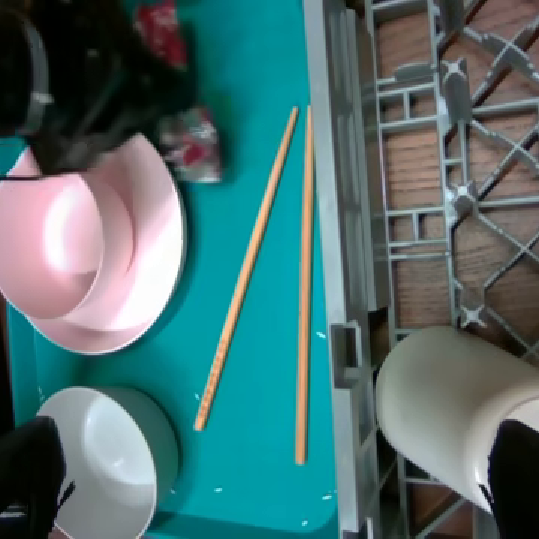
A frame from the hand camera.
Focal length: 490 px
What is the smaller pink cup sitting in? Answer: A larger pink bowl
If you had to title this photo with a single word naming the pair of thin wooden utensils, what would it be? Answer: Chopsticks
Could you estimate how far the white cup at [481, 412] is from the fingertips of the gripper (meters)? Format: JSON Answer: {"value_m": 0.119}
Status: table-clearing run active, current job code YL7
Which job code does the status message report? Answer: YL7
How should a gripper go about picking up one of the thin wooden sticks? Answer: Grip it gently around the middle so it stays balanced and doesn't roll away.
